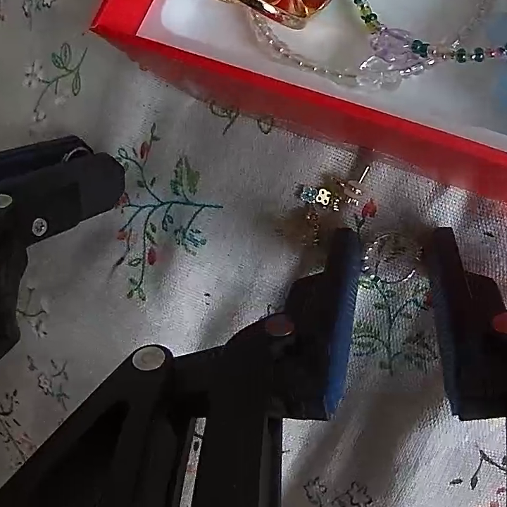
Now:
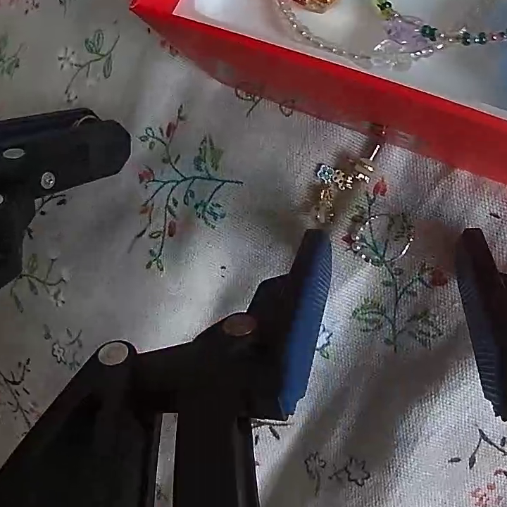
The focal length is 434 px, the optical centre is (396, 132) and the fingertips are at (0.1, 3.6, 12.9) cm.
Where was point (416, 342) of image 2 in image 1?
[412, 365]
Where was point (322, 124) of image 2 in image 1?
[305, 141]
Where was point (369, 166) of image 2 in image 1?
[357, 189]
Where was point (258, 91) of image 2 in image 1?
[234, 108]
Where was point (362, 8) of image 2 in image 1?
[346, 20]
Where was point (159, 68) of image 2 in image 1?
[129, 85]
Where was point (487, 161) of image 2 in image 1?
[482, 182]
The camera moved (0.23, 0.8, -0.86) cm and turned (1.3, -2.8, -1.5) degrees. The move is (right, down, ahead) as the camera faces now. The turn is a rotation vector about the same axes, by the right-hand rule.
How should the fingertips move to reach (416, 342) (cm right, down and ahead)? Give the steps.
Match in image 1: (412, 365)
Lens distortion: too large to triangulate
Estimated depth ≈ 12.0 cm
Right of the camera ≈ 0.6 cm
Down from the camera ≈ 6.4 cm
From the fingertips = (right, down, depth) - fingertips = (0.6, 6.4, 12.0) - (0.1, 3.6, 12.9) = (0.5, 2.8, -0.9) cm
Between the fingers? no
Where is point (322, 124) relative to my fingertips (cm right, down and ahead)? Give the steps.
Match in image 1: (305, 141)
Lens distortion: small
Without the rotation = (305, 141) rotated by (-1.3, 2.8, 1.5) degrees = (327, 149)
Disparity in y = 149 - 124 = 25 px
Pixels from centre = 149 - 132 = 17 px
Depth = (focal length × move down - pixels from centre × move ahead) / disparity = (434 × 0.8 - 17 × (-0.86)) / 25 = (347.2 - (-14.62)) / 25 = 361.82 / 25 = 14.5 cm
Right of the camera = (x - centre x) × depth / focal length = (322 - 396) × 14.5 / 434 = -2.5 cm
Down from the camera = (y - centre y) × depth / focal length = (124 - 132) × 14.5 / 434 = -0.3 cm
From the fingertips = (right, down, depth) - fingertips = (-2.5, -0.3, 14.5) - (0.1, 3.6, 12.9) = (-2.6, -3.9, 1.6) cm
Between the fingers? no
